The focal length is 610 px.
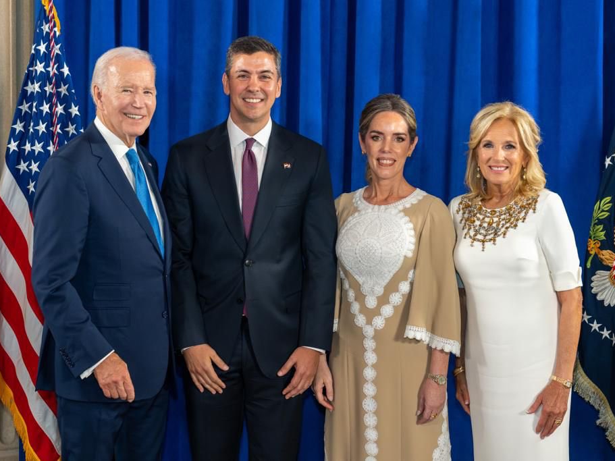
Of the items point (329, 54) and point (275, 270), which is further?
point (329, 54)

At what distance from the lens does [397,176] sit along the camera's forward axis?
7.09 ft

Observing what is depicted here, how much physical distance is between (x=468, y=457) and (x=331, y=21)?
6.66 feet

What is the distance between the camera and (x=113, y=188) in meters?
1.80

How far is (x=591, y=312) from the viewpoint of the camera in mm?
2458

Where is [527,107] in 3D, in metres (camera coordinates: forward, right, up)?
(2.57, 0.93, 0.52)

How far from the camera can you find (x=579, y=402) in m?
2.62

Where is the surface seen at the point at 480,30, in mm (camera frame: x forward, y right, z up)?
(2593, 738, 856)

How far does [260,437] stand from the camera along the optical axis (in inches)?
82.4

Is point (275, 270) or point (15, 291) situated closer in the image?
point (275, 270)

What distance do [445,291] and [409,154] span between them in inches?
20.2

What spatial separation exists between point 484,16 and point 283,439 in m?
1.95

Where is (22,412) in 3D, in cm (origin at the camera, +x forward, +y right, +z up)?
(241, -113, -72)

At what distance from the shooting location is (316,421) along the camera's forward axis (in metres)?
2.71

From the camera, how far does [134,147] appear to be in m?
1.96

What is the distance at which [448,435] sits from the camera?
6.90ft

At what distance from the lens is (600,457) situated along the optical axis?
2611 millimetres

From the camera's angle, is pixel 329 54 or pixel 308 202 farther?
pixel 329 54

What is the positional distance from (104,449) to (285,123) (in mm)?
1559

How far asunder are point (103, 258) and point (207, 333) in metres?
0.45

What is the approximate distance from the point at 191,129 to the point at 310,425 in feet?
4.62
